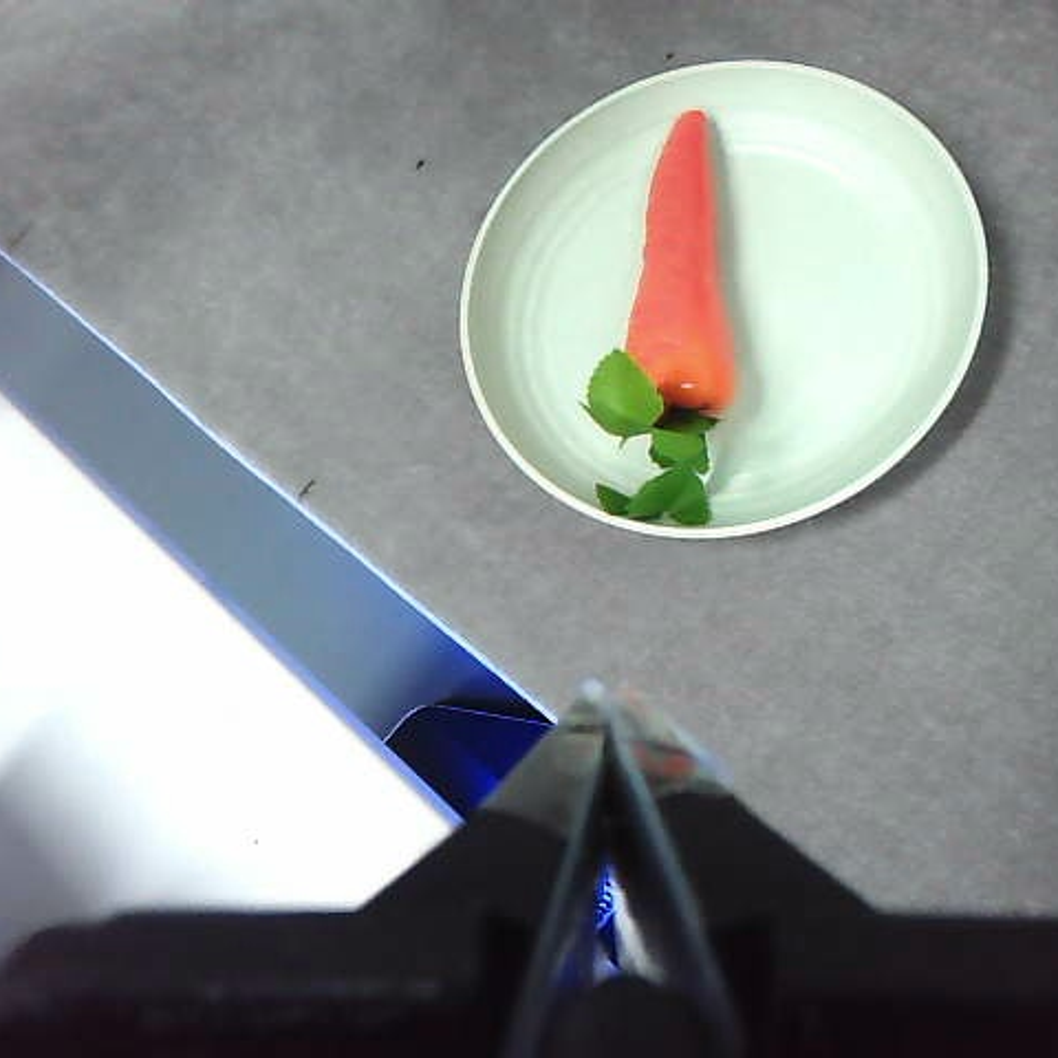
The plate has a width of 198 mm.
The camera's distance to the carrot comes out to 373 mm.
